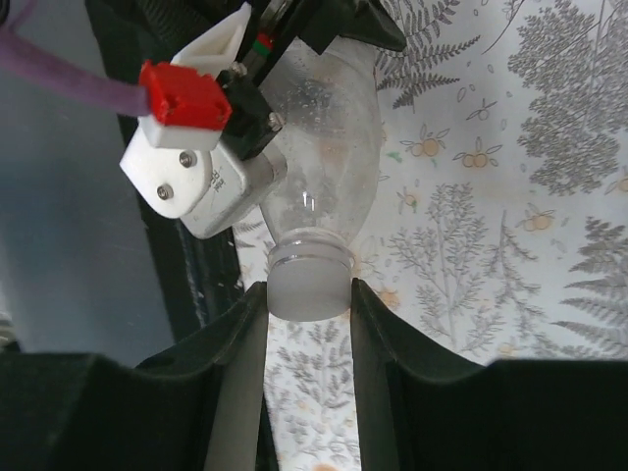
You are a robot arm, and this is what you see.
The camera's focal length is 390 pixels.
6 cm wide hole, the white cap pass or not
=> yes
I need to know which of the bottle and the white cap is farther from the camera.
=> bottle
